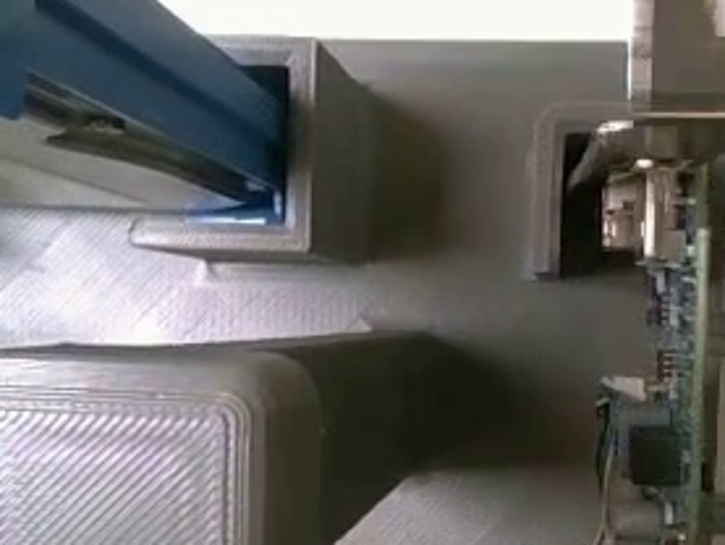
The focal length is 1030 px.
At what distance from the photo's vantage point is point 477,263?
0.223 metres

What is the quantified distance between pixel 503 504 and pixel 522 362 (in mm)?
31

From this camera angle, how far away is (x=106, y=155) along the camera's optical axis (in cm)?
15.9

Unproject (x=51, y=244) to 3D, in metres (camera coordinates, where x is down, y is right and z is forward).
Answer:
(-0.005, -0.066, 0.242)

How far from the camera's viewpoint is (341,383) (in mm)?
149

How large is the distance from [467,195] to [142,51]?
9.9 centimetres

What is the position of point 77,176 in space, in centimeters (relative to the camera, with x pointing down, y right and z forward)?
(-1.5, -4.6, 18.3)

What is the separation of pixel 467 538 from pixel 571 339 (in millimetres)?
49

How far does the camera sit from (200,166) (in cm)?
17.3

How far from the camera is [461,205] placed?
224 mm

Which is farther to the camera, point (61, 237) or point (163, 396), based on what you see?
point (61, 237)

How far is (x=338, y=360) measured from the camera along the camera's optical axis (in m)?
0.152

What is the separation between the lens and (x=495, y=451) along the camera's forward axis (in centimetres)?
21.9

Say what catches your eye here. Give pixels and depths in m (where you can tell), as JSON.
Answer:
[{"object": "grey holder", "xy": [422, 533], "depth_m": 0.222}, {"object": "gpu", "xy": [681, 375]}]

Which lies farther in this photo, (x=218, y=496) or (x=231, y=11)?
(x=231, y=11)

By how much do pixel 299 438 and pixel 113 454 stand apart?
1.5 cm

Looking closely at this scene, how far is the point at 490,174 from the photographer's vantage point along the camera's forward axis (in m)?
0.223
